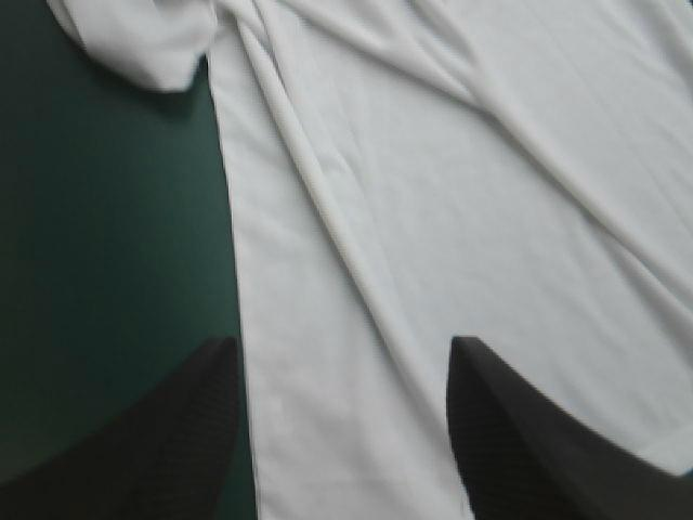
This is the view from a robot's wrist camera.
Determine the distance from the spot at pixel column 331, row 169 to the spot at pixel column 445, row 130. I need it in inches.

Roughly 3.3 inches.

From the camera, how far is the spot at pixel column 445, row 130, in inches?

Roughly 14.2 inches.

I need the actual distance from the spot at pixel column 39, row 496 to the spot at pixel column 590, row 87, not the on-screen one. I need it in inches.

Roughly 16.3 inches.

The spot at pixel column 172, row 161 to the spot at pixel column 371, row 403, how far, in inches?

Roughly 7.3 inches.

